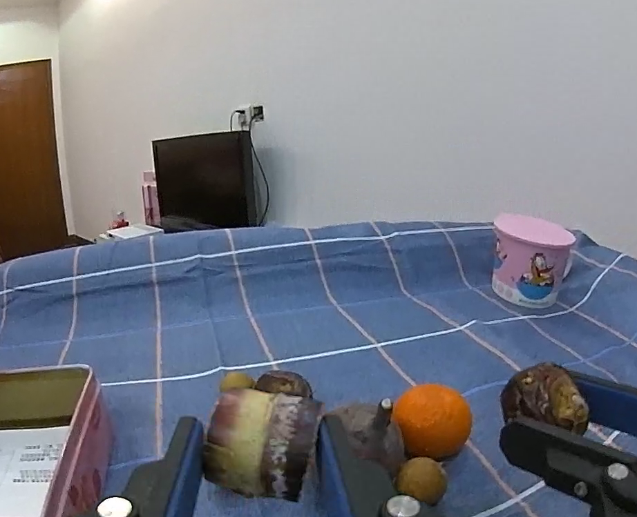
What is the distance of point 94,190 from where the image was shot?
3.230 meters

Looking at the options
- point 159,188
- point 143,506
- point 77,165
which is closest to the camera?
point 143,506

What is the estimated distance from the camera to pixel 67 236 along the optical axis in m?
3.864

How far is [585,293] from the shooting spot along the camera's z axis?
44.0cm

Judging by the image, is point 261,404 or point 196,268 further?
point 196,268

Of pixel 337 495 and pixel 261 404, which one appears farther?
pixel 261 404

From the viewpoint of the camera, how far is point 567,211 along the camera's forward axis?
38.68 inches

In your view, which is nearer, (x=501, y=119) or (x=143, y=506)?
(x=143, y=506)

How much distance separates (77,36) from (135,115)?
1.534 m

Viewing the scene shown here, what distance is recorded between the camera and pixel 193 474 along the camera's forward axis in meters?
0.089

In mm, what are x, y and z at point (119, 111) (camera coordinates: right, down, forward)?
(-1351, -1092, 2633)

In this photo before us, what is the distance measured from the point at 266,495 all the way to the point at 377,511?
0.042 metres

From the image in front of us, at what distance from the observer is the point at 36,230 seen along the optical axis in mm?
3578

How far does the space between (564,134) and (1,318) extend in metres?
1.216

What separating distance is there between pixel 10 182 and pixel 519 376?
14.601ft

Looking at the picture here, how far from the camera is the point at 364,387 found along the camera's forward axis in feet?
0.938

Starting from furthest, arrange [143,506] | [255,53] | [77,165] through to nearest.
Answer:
1. [77,165]
2. [255,53]
3. [143,506]

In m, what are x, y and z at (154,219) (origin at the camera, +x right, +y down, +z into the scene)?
(-0.933, -0.246, 2.301)

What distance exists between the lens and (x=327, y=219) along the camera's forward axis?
5.255 ft

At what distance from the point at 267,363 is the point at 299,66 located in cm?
145.7

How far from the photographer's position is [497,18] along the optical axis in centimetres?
98.0

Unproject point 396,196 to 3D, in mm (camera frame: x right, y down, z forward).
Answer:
(258, -208, 1376)

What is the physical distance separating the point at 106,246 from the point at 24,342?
148 mm
